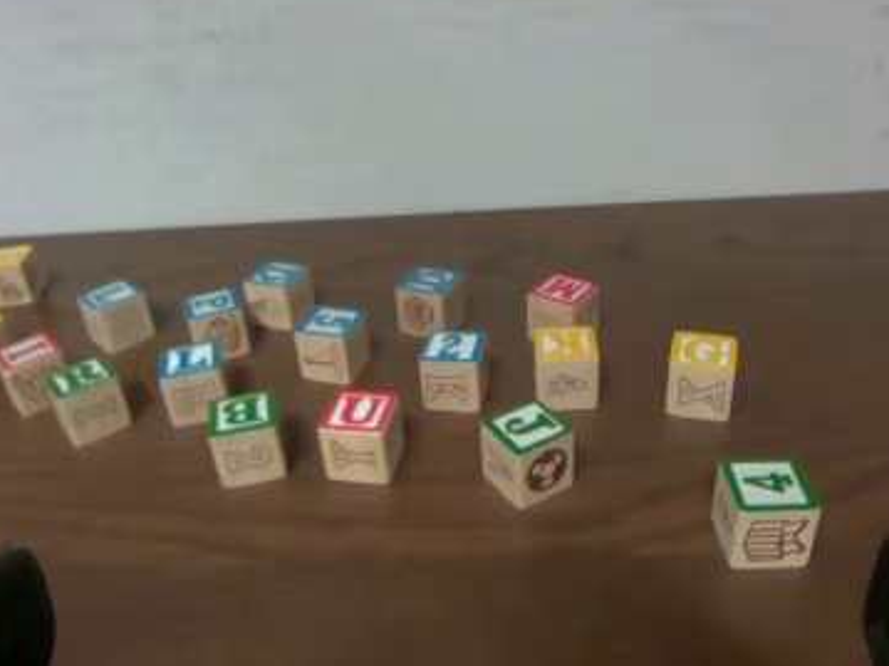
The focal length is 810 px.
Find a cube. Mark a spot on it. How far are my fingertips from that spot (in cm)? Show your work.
Where the fingertips would meet: pixel (443, 623), depth ≈ 9.5 cm
Cube: pixel (763, 503), depth ≈ 29.8 cm
Forward = object depth - fingertip depth = 29.8 - 9.5 = 20.3 cm
Right of the fingertips ≈ 11.9 cm
Down from the fingertips ≈ 3.1 cm
Distance = sqrt(forward^2 + right^2 + down^2) = sqrt(20.3^2 + 11.9^2 + 3.1^2) = 23.7 cm
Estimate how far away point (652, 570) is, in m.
0.313
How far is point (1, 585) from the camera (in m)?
0.084
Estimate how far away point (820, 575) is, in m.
0.305
